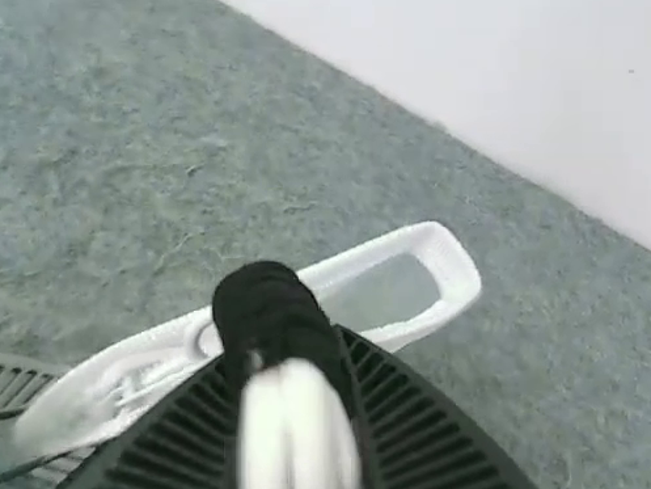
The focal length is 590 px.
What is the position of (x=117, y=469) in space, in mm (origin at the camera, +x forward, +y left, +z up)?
(87, 29, -32)

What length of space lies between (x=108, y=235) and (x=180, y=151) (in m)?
0.087

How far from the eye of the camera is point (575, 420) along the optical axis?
0.408m

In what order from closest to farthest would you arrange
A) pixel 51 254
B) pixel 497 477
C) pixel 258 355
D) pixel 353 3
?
pixel 497 477
pixel 258 355
pixel 51 254
pixel 353 3

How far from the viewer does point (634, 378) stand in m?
0.444

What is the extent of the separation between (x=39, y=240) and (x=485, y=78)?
35.2cm

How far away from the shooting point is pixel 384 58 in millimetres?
513

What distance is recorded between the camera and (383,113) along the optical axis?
0.520 m

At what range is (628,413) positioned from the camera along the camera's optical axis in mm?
424

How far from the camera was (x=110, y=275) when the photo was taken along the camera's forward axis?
37.9cm

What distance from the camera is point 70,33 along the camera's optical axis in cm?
48.3

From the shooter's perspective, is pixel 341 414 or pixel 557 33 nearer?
pixel 341 414

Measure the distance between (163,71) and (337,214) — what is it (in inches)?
7.29

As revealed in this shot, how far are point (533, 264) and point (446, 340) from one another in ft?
0.386

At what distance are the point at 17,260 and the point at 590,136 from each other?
427 millimetres

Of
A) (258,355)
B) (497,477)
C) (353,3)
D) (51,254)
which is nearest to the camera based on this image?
(497,477)

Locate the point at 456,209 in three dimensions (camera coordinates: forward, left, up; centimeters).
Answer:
(48.9, -11.0, 3.0)

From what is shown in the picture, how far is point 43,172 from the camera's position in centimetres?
40.6

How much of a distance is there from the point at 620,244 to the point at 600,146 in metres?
0.099

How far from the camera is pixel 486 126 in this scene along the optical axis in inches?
20.21

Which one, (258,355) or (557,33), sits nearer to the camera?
(258,355)

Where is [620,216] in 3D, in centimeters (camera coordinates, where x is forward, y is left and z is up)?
(51.9, -26.6, 2.5)

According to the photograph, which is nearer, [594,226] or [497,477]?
[497,477]
